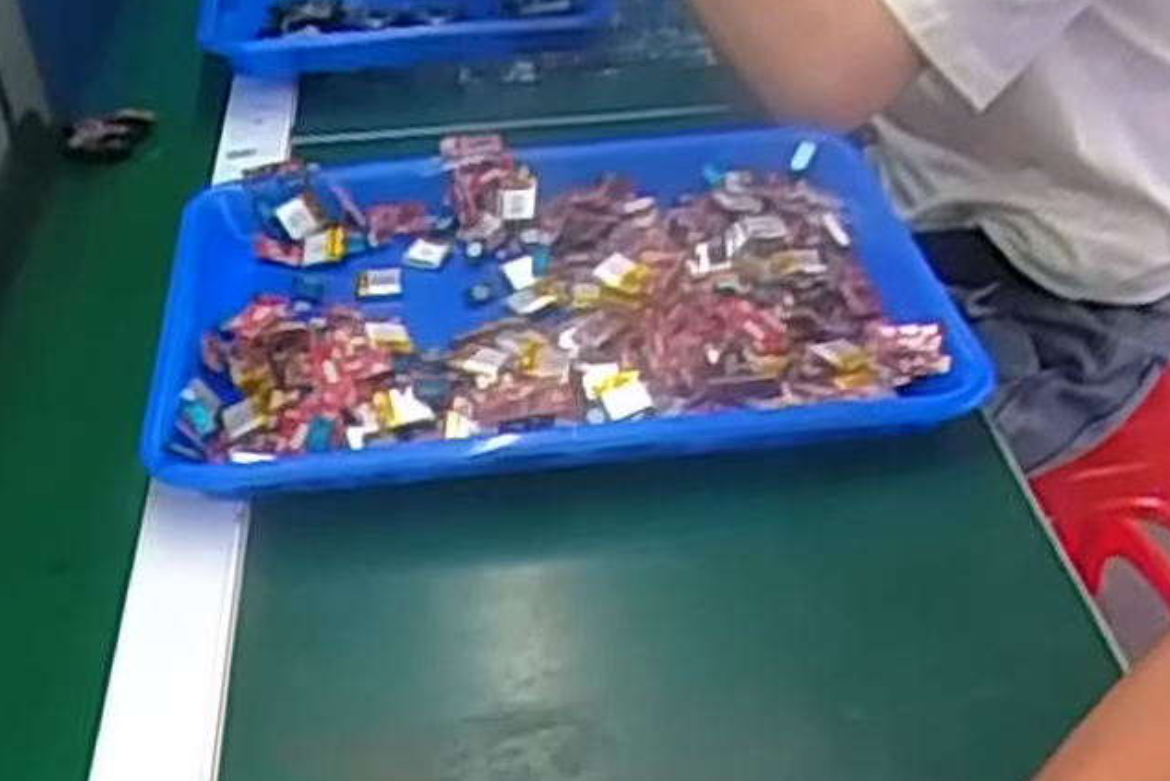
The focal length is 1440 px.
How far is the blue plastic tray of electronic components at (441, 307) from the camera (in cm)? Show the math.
Edge pixels: (139, 441), (989, 361)
True size ≈ 38.6 cm
Size in pixels = √((989 − 139)² + (441 − 361)²) = 854 px
Depth = focal length × true size / size in pixels = 1440 × 38.6 / 854 = 65.1 cm
